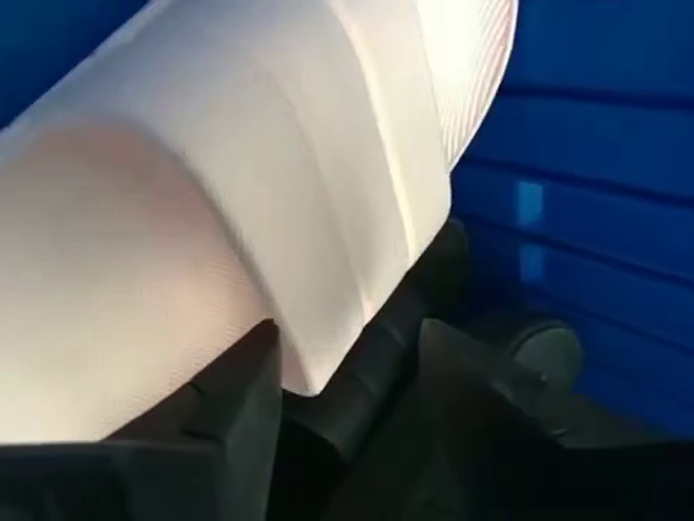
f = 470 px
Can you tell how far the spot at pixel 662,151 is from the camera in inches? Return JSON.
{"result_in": 5.7}

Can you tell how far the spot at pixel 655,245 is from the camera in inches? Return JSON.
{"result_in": 6.5}

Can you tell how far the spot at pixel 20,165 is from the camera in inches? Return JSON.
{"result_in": 4.1}

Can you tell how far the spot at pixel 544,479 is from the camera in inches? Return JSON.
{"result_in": 2.5}

